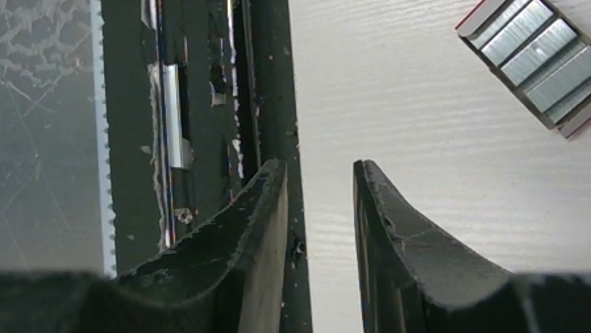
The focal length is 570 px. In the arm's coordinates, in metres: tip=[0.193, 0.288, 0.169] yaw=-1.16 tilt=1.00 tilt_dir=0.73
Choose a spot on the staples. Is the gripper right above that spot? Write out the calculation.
Staples: pixel (544, 55)
Going straight down, the gripper lands at: (461, 149)
Error right in the picture ≈ 0.042 m
Error up in the picture ≈ 0.045 m
Picture right, in the arm's axes = (cos(yaw), sin(yaw)) = (cos(-1.16), sin(-1.16)) = (0.399, -0.917)
Picture up, in the arm's axes = (-sin(yaw), cos(yaw)) = (0.917, 0.399)
Move = error right · picture right + error up · picture up = 0.042 · (0.399, -0.917) + 0.045 · (0.917, 0.399) = (0.058, -0.021) m
Target = tip + move = (0.193, 0.288) + (0.058, -0.021) = (0.251, 0.267) m
Length of the move = √(0.058² + (-0.021)²) = 0.062 m
Lined up (within 0.02 m)? 0.062 ≥ 0.02, so no
